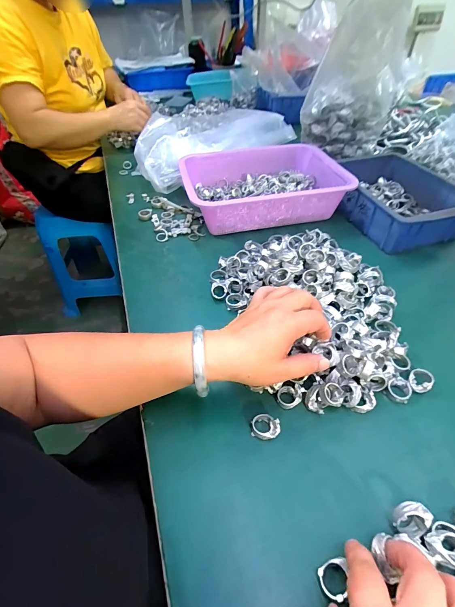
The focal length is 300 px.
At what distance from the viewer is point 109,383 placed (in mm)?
277

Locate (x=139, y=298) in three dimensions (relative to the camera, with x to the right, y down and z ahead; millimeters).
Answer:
(-132, -8, 451)

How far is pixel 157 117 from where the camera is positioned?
28.39 inches

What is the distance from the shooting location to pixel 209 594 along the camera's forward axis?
0.729 ft

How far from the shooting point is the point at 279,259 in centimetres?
42.8

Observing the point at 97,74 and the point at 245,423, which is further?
the point at 97,74

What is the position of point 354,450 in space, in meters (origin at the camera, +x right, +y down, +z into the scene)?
(0.124, 0.144, 0.292)

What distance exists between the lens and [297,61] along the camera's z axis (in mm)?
1081

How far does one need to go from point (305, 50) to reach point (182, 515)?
1357mm

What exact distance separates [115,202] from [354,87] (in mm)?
562

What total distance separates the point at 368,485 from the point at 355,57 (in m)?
0.78

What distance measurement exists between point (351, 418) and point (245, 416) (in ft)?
0.37

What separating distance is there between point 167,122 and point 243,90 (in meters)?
0.50

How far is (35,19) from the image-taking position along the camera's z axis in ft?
2.08

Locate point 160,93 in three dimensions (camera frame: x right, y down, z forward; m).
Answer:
(-0.283, -0.880, 1.252)

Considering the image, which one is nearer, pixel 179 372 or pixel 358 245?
pixel 179 372

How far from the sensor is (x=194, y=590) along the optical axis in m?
0.22

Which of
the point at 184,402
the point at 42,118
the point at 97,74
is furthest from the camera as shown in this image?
the point at 97,74

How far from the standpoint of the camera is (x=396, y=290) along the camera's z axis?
1.459 ft

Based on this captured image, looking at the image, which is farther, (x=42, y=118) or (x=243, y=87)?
(x=243, y=87)

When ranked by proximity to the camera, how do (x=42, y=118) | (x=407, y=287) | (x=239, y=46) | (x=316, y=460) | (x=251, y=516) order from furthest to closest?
(x=239, y=46)
(x=42, y=118)
(x=407, y=287)
(x=316, y=460)
(x=251, y=516)

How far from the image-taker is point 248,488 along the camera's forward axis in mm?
269

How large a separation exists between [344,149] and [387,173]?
0.11 meters
